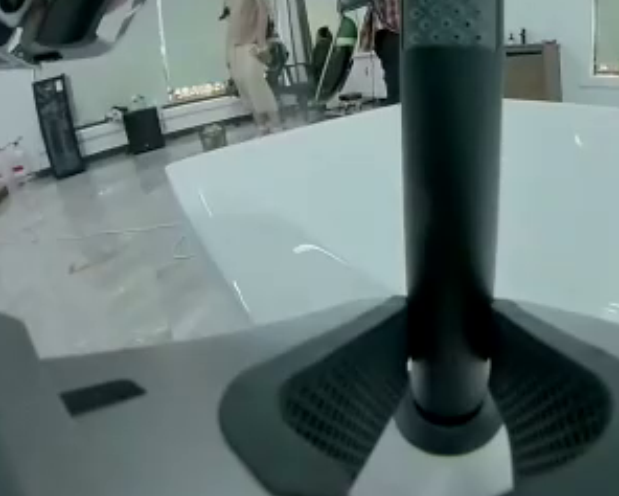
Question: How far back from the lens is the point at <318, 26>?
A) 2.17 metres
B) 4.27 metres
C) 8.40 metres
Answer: B)

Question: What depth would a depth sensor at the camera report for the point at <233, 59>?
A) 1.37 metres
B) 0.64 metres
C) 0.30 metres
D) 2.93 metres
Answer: D)

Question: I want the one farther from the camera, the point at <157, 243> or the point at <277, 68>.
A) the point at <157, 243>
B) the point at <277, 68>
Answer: B)

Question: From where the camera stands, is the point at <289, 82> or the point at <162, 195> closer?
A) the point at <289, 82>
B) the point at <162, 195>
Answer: B)

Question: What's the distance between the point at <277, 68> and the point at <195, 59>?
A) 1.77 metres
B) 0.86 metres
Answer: A)

